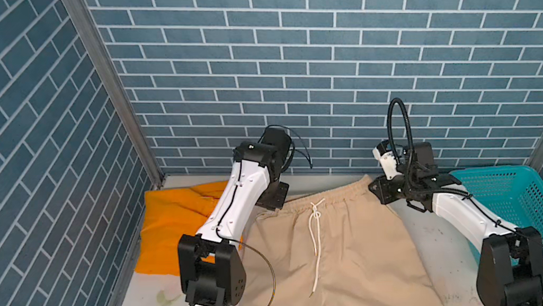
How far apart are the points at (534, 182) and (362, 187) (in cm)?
50.2
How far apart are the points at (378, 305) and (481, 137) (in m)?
0.60
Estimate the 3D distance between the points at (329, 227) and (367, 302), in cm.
22.1
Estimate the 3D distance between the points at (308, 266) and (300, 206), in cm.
15.7
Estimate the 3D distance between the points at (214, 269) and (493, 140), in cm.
93.3
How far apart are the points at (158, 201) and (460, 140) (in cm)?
90.7
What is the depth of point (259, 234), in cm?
106.1
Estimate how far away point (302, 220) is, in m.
1.02
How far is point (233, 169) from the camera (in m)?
0.72
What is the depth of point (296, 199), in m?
1.01
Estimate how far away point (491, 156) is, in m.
1.23
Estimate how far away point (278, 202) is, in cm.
91.7
